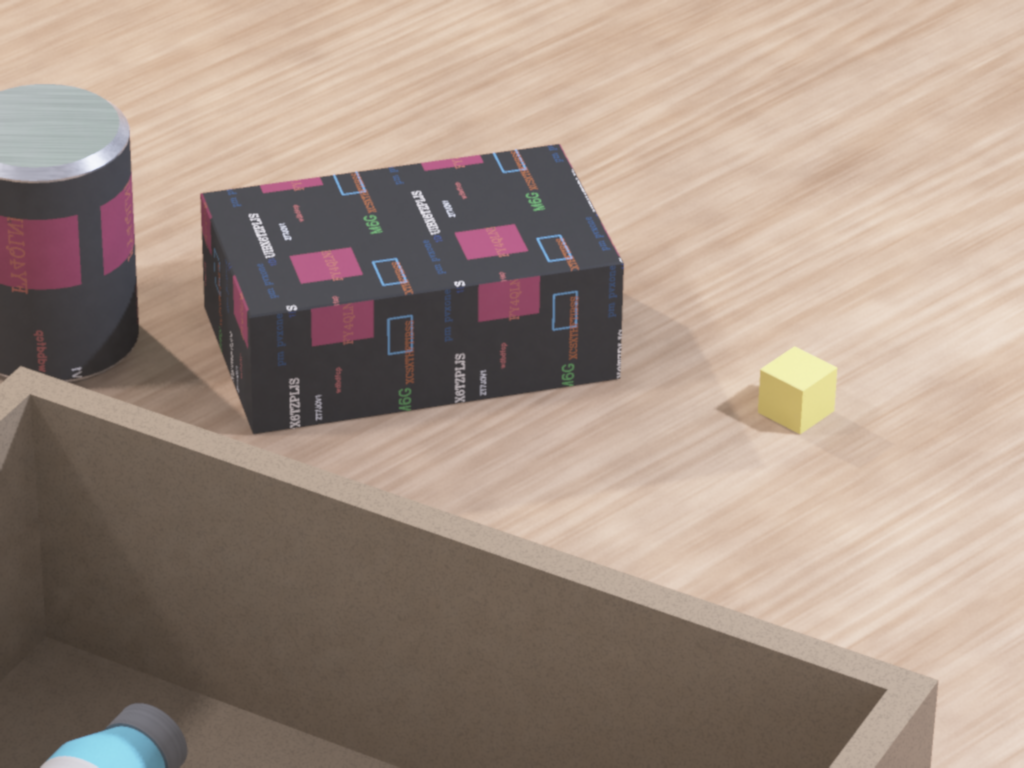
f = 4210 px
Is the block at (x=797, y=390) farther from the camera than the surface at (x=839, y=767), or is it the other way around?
The block at (x=797, y=390).
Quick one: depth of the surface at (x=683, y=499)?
1.73 meters.
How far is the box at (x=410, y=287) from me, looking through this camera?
1.75 meters.
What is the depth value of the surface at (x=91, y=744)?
1.53 meters.
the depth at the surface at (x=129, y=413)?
1.57 meters.
